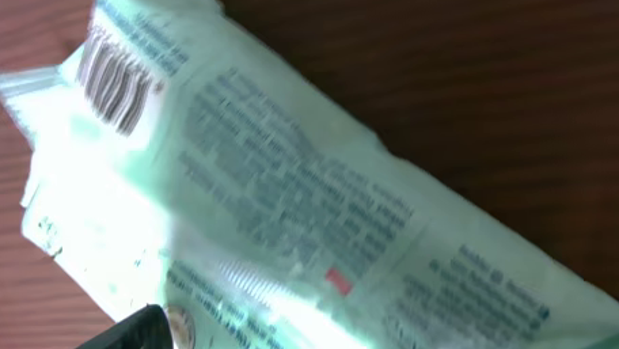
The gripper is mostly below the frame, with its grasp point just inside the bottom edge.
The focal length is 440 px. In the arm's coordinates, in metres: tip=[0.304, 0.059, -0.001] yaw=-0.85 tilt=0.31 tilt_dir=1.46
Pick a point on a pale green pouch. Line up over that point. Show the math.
Pale green pouch: pixel (226, 205)
Going straight down, the gripper lands at: (361, 337)
Gap right in the picture ≈ -0.025 m
Gap up in the picture ≈ 0.030 m
Picture right, in the arm's axes = (cos(yaw), sin(yaw)) = (cos(-0.85), sin(-0.85)) = (0.660, -0.751)
Picture up, in the arm's axes = (-sin(yaw), cos(yaw)) = (0.751, 0.660)
Move = gap right × picture right + gap up × picture up = -0.025 × (0.660, -0.751) + 0.030 × (0.751, 0.660) = (0.006, 0.039) m
Target = tip + move = (0.304, 0.059) + (0.006, 0.039) = (0.310, 0.098) m
Length of the move = √(0.006² + 0.039²) = 0.039 m
Lined up before the move (within 0.02 m)? 0.039 ≥ 0.02, so no
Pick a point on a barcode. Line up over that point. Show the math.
Barcode: pixel (114, 78)
Going straight down, the gripper lands at: (361, 337)
Gap right in the picture ≈ -0.051 m
Gap up in the picture ≈ 0.054 m
Picture right, in the arm's axes = (cos(yaw), sin(yaw)) = (cos(-0.85), sin(-0.85)) = (0.660, -0.751)
Picture up, in the arm's axes = (-sin(yaw), cos(yaw)) = (0.751, 0.660)
Move = gap right × picture right + gap up × picture up = -0.051 × (0.660, -0.751) + 0.054 × (0.751, 0.660) = (0.007, 0.074) m
Target = tip + move = (0.304, 0.059) + (0.007, 0.074) = (0.311, 0.133) m
Length of the move = √(0.007² + 0.074²) = 0.074 m
Lined up before the move (within 0.02 m)? 0.074 ≥ 0.02, so no
